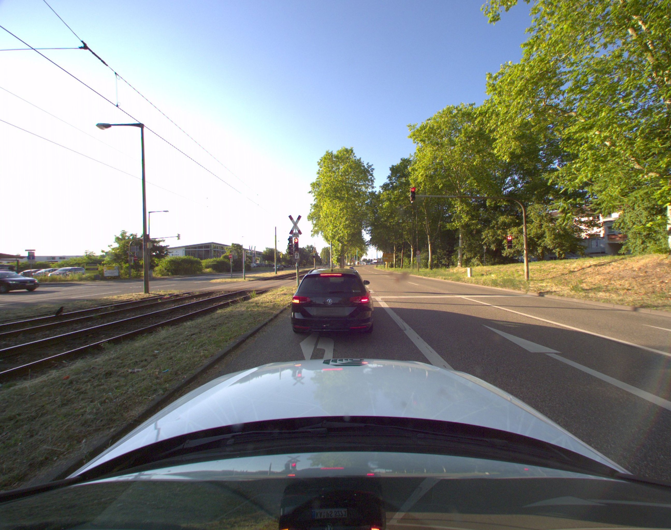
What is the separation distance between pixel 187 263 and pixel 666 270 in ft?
189

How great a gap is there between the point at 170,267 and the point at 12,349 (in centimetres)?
4766

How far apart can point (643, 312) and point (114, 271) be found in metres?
47.5

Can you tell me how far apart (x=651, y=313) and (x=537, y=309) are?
9.53 ft

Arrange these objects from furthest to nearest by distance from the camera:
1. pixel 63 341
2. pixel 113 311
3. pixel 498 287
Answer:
pixel 498 287 > pixel 113 311 > pixel 63 341

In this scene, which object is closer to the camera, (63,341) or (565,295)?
(63,341)

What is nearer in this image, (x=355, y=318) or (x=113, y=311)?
(x=355, y=318)

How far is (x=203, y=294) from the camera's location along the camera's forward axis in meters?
14.6

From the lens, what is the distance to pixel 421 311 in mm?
8032

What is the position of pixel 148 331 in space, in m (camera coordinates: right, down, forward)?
(-4.75, 1.67, 6.23)

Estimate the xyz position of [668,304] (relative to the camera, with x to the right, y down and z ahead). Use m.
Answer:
(10.02, 1.23, 7.66)

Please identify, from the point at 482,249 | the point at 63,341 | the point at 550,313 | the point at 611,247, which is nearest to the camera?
the point at 63,341

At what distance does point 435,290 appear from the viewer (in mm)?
14622

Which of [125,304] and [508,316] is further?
[125,304]

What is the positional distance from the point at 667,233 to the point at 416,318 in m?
13.3

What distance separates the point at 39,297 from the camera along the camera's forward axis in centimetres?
1602

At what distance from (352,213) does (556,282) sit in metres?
25.0

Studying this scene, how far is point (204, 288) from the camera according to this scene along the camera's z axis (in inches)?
769

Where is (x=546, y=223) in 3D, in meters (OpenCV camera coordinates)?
(19.20, -3.62, 23.33)

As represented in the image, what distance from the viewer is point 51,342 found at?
5.46m

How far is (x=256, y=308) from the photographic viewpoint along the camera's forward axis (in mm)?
8324

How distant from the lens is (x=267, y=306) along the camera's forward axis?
8525 mm

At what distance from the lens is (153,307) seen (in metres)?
10.6
